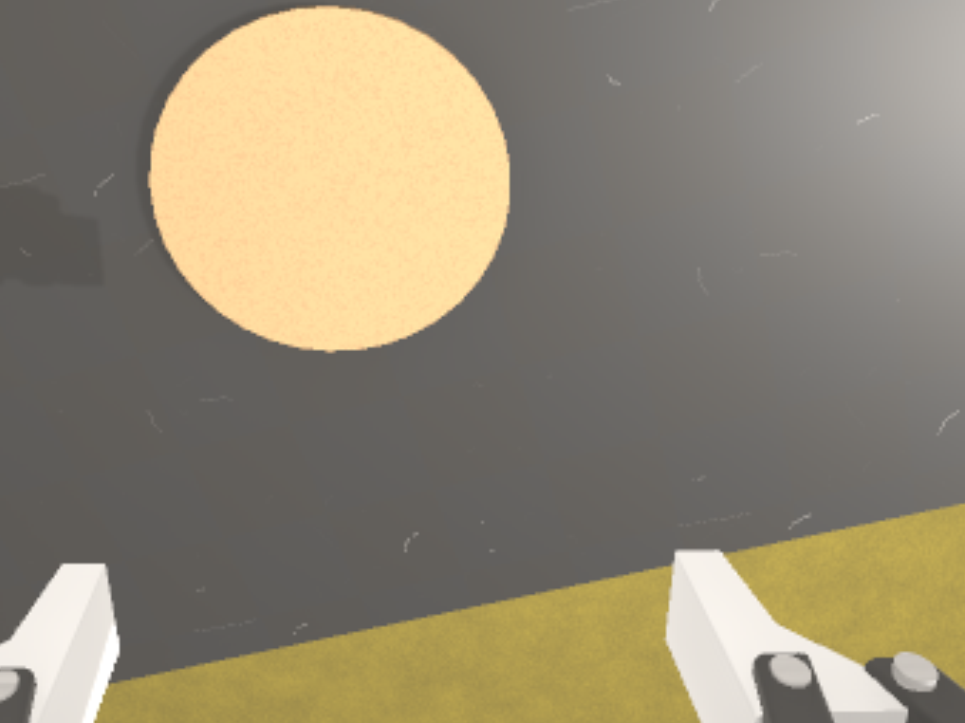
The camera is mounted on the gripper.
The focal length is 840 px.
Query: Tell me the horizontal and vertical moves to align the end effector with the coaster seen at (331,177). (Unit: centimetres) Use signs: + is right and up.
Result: (-1, +4)
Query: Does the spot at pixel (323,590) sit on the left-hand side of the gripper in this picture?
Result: yes
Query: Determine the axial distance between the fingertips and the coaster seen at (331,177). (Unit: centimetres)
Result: 11
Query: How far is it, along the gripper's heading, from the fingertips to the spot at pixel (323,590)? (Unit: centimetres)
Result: 12
